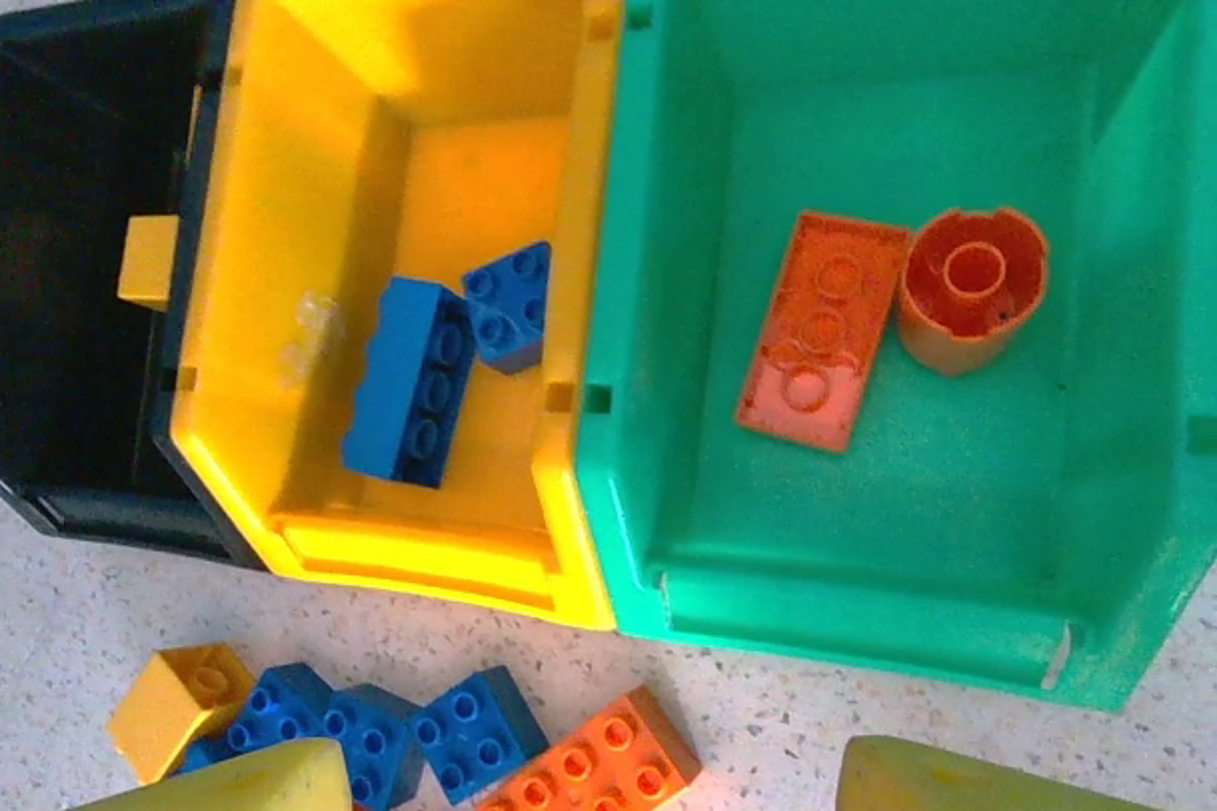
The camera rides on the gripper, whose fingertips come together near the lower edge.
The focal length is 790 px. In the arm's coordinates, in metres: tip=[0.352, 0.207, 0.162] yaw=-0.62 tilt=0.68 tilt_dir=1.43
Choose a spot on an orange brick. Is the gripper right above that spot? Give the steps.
Orange brick: pixel (598, 784)
Spot straight below the gripper: (769, 665)
Offset right in the image ≈ -0.047 m
Offset up in the image ≈ -0.034 m
Image right, in the arm's axes = (cos(yaw), sin(yaw)) = (cos(-0.62), sin(-0.62)) = (0.814, -0.581)
Image up, in the arm's axes = (-sin(yaw), cos(yaw)) = (0.581, 0.814)
Move = offset right × image right + offset up × image up = -0.047 × (0.814, -0.581) + (-0.034) × (0.581, 0.814) = (-0.058, 0.000) m
Target = tip + move = (0.352, 0.207) + (-0.058, 0.000) = (0.294, 0.207) m
Length of the move = √((-0.058)² + 0.000²) = 0.058 m
Lined up (within 0.02 m)? 0.058 ≥ 0.02, so no
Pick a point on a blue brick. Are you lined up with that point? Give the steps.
Blue brick: pixel (410, 390)
Spot straight below the gripper: (769, 665)
Offset right in the image ≈ -0.100 m
Offset up in the image ≈ 0.085 m
Image right, in the arm's axes = (cos(yaw), sin(yaw)) = (cos(-0.62), sin(-0.62)) = (0.814, -0.581)
Image up, in the arm's axes = (-sin(yaw), cos(yaw)) = (0.581, 0.814)
Move = offset right × image right + offset up × image up = -0.100 × (0.814, -0.581) + 0.085 × (0.581, 0.814) = (-0.032, 0.127) m
Target = tip + move = (0.352, 0.207) + (-0.032, 0.127) = (0.320, 0.334) m
Length of the move = √((-0.032)² + 0.127²) = 0.131 m
Lined up (within 0.02 m)? 0.131 ≥ 0.02, so no
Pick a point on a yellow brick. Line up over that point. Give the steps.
Yellow brick: pixel (188, 694)
Spot straight below the gripper: (769, 665)
Offset right in the image ≈ -0.195 m
Offset up in the image ≈ -0.013 m
Image right, in the arm's axes = (cos(yaw), sin(yaw)) = (cos(-0.62), sin(-0.62)) = (0.814, -0.581)
Image up, in the arm's axes = (-sin(yaw), cos(yaw)) = (0.581, 0.814)
Move = offset right × image right + offset up × image up = -0.195 × (0.814, -0.581) + (-0.013) × (0.581, 0.814) = (-0.166, 0.103) m
Target = tip + move = (0.352, 0.207) + (-0.166, 0.103) = (0.186, 0.310) m
Length of the move = √((-0.166)² + 0.103²) = 0.195 m
Lined up before the move (within 0.02 m)? 0.195 ≥ 0.02, so no
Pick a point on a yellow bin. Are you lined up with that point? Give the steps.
Yellow bin: pixel (406, 138)
Spot straight below the gripper: (769, 665)
Offset right in the image ≈ -0.120 m
Offset up in the image ≈ 0.187 m
Image right, in the arm's axes = (cos(yaw), sin(yaw)) = (cos(-0.62), sin(-0.62)) = (0.814, -0.581)
Image up, in the arm's axes = (-sin(yaw), cos(yaw)) = (0.581, 0.814)
Move = offset right × image right + offset up × image up = -0.120 × (0.814, -0.581) + 0.187 × (0.581, 0.814) = (0.011, 0.222) m
Target = tip + move = (0.352, 0.207) + (0.011, 0.222) = (0.363, 0.429) m
Length of the move = √(0.011² + 0.222²) = 0.222 m
Lined up (within 0.02 m)? 0.222 ≥ 0.02, so no
